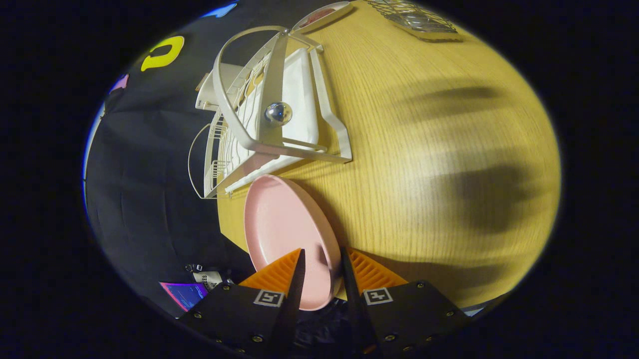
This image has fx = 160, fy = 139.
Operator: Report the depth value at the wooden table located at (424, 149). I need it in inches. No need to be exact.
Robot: 4
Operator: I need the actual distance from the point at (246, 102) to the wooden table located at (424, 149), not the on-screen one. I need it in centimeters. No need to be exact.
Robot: 38
